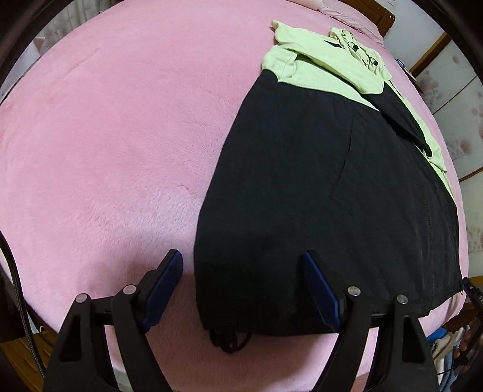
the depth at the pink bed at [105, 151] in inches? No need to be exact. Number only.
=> 4
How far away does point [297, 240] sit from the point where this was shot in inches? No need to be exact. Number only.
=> 4
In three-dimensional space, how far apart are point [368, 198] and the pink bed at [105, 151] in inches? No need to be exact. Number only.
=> 8
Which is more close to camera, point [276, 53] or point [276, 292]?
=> point [276, 292]
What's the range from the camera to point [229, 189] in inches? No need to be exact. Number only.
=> 4
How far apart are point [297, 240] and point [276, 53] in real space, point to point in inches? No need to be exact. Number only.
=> 8
